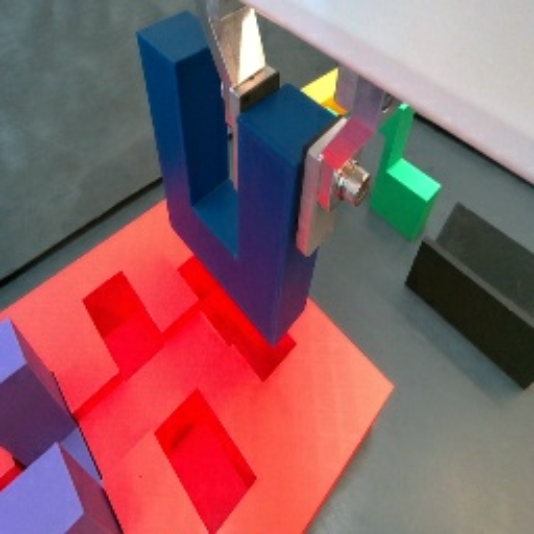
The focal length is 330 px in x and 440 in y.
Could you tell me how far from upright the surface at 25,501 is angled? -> 88°
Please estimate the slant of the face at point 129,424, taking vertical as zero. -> 90°
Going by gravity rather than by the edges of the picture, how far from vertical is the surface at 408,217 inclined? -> 0°
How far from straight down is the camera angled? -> 42°
